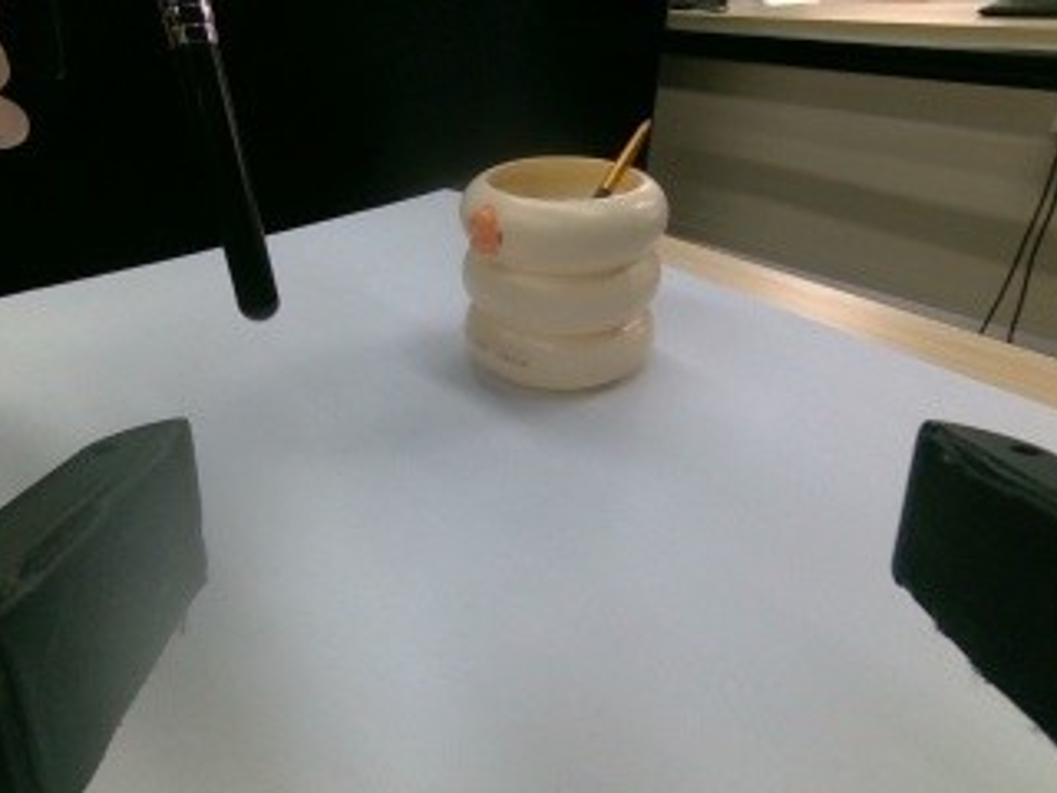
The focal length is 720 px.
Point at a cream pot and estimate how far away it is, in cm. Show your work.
Pixel: (563, 272)
Opposite edges: (464, 277), (658, 268)
Size in pixels = √((658 − 464)² + (277 − 268)²) = 194 px
Actual size ≈ 9.6 cm
Distance = focal length × actual size ÷ size in pixels = 720 × 9.6 ÷ 194 = 35.6 cm
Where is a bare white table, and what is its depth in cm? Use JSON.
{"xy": [526, 563], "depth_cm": 26.8}
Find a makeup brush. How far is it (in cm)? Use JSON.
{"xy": [222, 163], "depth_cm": 18.5}
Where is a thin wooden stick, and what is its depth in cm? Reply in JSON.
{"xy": [625, 160], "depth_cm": 36.1}
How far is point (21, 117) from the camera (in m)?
0.23
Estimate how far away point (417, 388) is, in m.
0.38
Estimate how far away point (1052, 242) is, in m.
1.20
